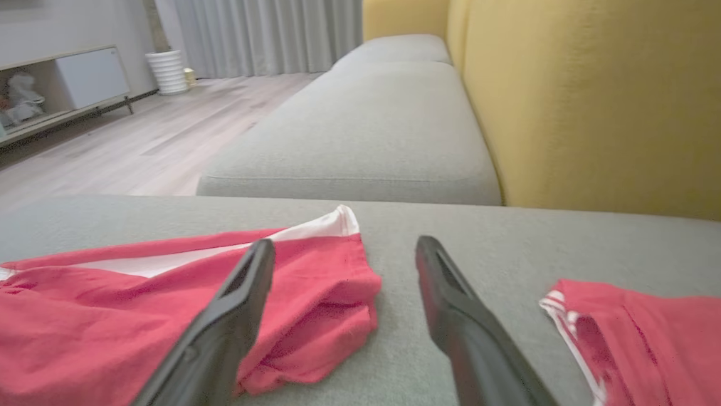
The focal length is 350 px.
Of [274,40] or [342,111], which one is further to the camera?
[274,40]

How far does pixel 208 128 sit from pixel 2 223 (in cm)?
180.8

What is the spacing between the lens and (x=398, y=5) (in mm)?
2559

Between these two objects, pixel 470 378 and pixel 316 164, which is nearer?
pixel 470 378

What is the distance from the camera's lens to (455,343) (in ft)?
0.26

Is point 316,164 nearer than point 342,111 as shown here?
Yes

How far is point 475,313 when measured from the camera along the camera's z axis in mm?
79

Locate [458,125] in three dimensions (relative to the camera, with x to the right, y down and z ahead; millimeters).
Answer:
(201, -158, 743)

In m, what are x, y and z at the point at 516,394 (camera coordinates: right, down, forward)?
(0.028, 0.034, 0.061)

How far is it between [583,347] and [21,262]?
42.3 centimetres

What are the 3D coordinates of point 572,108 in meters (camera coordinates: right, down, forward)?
(0.261, -0.116, 0.449)

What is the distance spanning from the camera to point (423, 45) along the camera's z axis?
2033mm

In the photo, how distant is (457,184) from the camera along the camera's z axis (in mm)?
573

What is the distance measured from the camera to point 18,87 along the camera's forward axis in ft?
6.59

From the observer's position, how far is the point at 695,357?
17.3cm

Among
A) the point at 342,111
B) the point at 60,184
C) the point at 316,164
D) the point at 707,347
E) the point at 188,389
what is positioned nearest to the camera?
the point at 188,389

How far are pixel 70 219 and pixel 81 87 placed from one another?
2.43 m

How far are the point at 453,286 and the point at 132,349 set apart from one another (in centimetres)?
19.7

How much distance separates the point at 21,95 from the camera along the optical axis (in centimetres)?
202.7

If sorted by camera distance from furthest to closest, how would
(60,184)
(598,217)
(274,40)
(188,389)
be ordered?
(274,40), (60,184), (598,217), (188,389)

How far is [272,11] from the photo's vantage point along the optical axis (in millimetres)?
3561

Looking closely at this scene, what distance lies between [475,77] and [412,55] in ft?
2.40

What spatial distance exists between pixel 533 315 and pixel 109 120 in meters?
3.12
